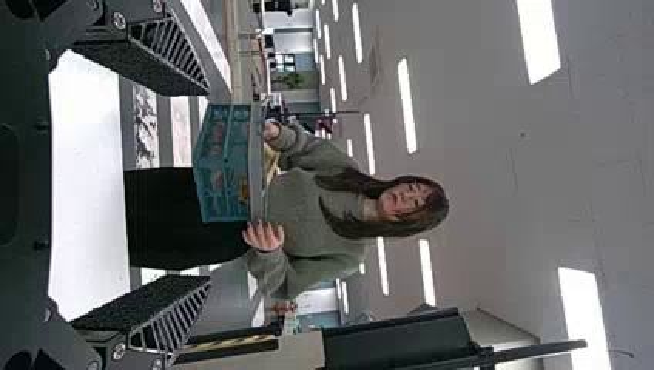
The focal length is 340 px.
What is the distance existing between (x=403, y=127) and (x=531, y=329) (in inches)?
122.65

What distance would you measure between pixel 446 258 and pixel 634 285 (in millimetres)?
2156

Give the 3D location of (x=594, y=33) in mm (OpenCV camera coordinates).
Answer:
(1337, -768, 1694)

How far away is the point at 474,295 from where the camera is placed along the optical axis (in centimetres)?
318.7

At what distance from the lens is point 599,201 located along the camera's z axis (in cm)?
175.6

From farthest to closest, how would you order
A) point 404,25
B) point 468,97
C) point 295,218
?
point 404,25 → point 468,97 → point 295,218

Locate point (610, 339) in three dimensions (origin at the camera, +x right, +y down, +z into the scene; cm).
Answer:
(146.7, 82.8, 175.8)

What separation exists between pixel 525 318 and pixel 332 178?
2.188 m

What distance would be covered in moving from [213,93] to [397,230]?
4.600 metres

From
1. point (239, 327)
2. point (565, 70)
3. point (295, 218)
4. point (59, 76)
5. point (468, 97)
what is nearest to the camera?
point (59, 76)

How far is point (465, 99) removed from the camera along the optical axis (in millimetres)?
3083

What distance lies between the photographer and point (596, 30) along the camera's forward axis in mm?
1685

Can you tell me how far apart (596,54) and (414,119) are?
272.6 cm

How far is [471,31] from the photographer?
9.432 feet

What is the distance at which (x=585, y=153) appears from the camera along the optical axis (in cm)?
181.8

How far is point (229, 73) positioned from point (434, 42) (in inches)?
167.26

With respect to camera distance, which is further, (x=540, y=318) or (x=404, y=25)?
(x=404, y=25)

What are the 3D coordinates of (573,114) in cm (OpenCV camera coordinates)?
(136.3, -39.0, 188.1)

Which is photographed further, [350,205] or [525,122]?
[525,122]

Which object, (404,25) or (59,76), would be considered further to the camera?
(404,25)

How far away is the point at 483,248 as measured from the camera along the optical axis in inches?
116.59

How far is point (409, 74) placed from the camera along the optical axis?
4455mm

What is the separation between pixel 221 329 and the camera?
4255mm
